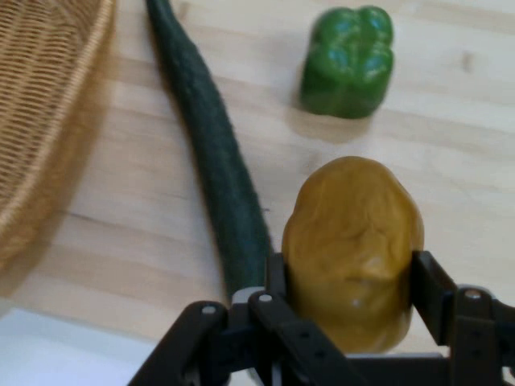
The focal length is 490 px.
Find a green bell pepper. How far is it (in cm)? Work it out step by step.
Location: (348, 60)
Opposite edges: (306, 53), (393, 68)
Apparent span = sqrt((393 - 306)**2 + (68 - 53)**2) = 88 px
Physical span ~ 5.8 cm
Depth = focal length * physical span / apparent span = 490 * 5.8 / 88 = 32.3 cm
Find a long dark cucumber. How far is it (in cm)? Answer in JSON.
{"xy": [213, 158], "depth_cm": 34.2}
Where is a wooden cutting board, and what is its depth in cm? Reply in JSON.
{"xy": [451, 170], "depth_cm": 36.9}
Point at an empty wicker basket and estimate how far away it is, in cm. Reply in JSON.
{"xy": [37, 104], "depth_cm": 39.7}
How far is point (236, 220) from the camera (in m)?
0.32
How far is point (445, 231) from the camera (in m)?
0.35
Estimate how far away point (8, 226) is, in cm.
29.6
